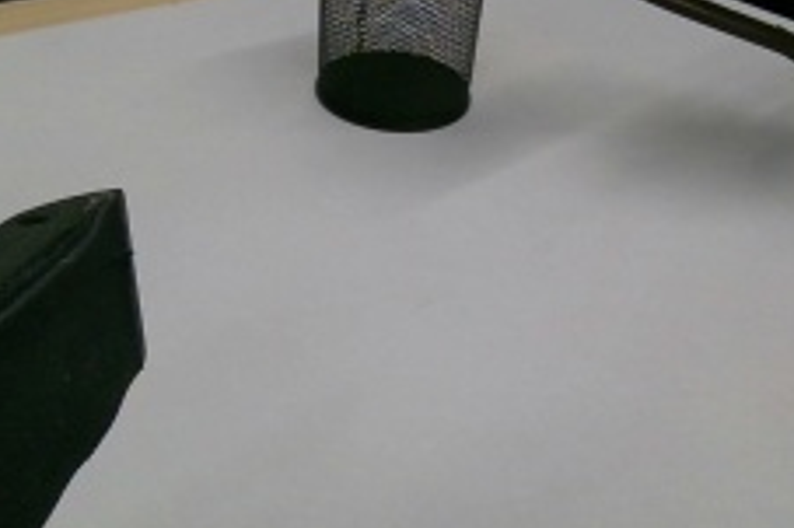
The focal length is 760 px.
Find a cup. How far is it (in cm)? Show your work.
Location: (393, 19)
Edges: (323, 6), (480, 6)
Size in the image = 480 - 323 = 157 px
Real size ~ 7.5 cm
Depth = focal length * real size / size in the image = 760 * 7.5 / 157 = 36.3 cm
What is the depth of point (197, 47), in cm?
43.4
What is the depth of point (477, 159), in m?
0.372
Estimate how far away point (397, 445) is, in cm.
23.0
